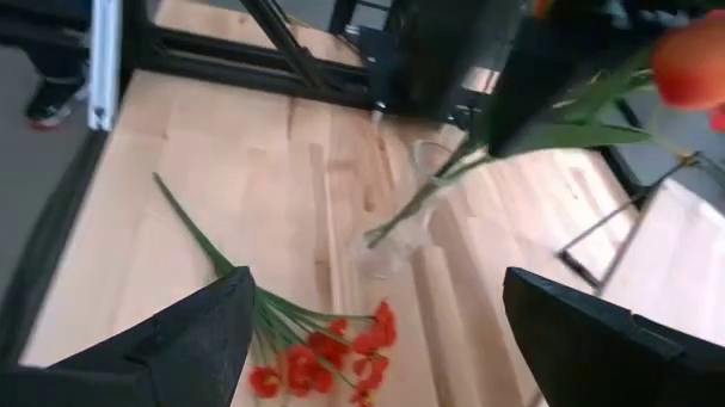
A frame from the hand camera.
**Question:** Which would be the incorrect pick if the instruction was 'take the one on the left in this view', the orange flower at (x=264, y=376) or the vase?
**Answer:** the vase

**Question:** If the gripper were directly over the orange flower at (x=264, y=376) but should be over the vase, which way should it shift to correct the error, right or left?
**Answer:** right

